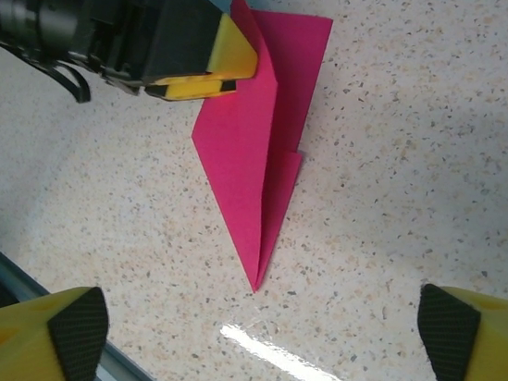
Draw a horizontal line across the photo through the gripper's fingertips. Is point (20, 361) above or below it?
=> below
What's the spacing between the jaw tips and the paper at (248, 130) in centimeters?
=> about 16.2 centimeters
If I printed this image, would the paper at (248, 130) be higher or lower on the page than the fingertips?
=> higher
